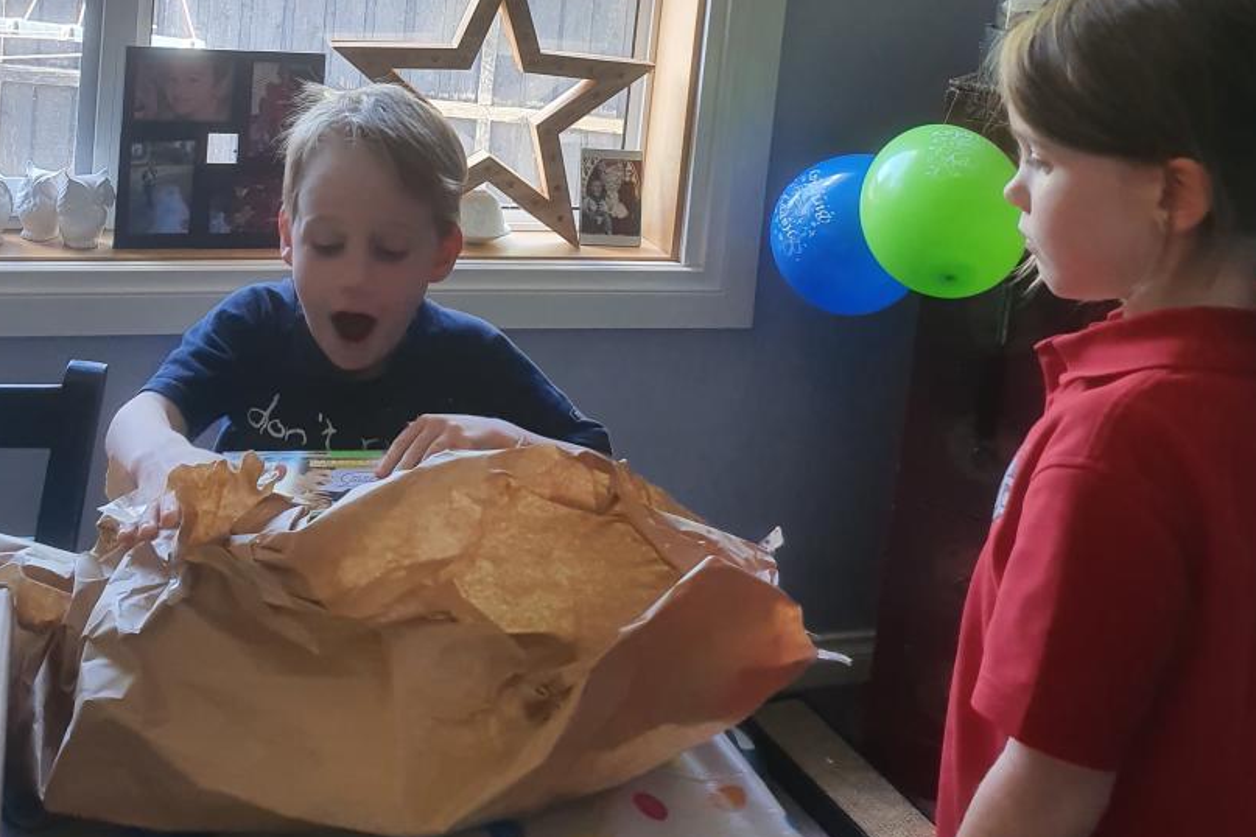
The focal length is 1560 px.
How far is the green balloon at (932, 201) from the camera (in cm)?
176.0
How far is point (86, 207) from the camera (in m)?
1.988
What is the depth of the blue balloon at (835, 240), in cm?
200.6
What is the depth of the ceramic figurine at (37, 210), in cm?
199.4
